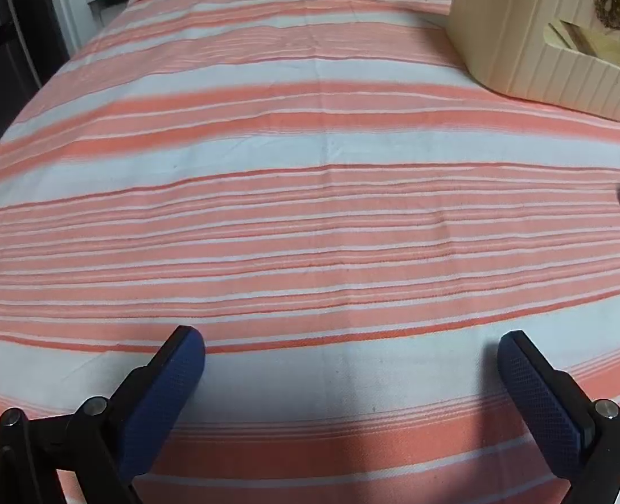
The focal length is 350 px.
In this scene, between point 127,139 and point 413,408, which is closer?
point 413,408

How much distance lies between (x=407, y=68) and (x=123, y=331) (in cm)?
22.8

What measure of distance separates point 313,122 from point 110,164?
11.7 centimetres

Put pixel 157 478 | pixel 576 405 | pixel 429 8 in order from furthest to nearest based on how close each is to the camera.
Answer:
pixel 429 8, pixel 157 478, pixel 576 405

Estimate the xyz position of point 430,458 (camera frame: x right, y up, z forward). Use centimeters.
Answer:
(3.5, -6.5, 9.1)

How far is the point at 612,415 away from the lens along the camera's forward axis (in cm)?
5.4

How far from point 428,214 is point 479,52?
14.7cm

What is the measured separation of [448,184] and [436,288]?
56 millimetres

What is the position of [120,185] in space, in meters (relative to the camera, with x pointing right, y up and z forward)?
(-0.099, 0.032, 0.162)

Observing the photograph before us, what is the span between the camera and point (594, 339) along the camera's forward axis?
0.343ft

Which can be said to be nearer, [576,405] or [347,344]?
[576,405]

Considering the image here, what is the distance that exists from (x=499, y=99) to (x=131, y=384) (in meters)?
0.25

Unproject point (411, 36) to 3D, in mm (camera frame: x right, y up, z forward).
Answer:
(81, 181, 247)

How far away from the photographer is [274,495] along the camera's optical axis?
0.09 m

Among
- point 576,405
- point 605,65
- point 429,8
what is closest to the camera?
point 576,405

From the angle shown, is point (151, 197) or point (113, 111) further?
point (113, 111)

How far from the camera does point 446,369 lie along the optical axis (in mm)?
107

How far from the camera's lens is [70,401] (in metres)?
0.10

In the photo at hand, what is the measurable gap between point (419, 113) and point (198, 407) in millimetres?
181

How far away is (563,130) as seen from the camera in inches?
6.96

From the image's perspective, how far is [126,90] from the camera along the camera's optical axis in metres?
0.21

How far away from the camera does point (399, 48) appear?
9.11 inches

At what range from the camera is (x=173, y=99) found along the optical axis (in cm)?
19.9
